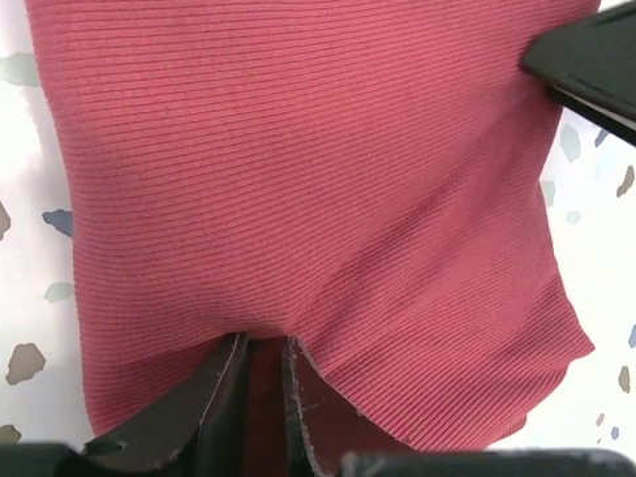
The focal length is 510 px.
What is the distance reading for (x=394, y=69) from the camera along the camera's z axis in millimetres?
149

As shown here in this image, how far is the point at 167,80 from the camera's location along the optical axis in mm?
112

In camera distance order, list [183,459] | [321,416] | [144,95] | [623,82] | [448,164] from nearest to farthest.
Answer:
[183,459], [321,416], [144,95], [623,82], [448,164]

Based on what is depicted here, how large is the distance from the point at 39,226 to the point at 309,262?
7.1 centimetres

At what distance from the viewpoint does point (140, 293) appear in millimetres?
121

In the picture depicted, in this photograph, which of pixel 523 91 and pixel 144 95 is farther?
pixel 523 91

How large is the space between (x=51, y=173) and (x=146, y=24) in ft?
0.150

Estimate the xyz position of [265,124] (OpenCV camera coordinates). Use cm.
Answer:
(-1.3, -2.8, 12.7)

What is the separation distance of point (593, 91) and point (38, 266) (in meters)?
0.163

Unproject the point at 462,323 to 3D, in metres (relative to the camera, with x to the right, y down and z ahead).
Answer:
(0.052, 0.031, 0.186)

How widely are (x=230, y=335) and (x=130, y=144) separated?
0.058 meters

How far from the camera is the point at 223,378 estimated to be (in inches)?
4.11

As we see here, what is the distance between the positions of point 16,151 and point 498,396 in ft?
0.571

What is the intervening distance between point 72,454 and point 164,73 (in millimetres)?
93

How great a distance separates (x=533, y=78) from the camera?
18.4 cm

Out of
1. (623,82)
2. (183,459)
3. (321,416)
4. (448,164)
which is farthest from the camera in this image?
(448,164)

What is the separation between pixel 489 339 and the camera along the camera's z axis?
19.3 cm

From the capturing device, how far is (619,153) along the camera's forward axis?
265 millimetres

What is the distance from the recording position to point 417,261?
172 mm

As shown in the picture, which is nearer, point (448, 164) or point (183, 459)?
point (183, 459)

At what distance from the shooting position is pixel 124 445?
0.229 feet

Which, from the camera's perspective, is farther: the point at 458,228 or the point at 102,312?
the point at 458,228

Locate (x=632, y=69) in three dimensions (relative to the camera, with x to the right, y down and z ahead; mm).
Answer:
(89, -48, 150)
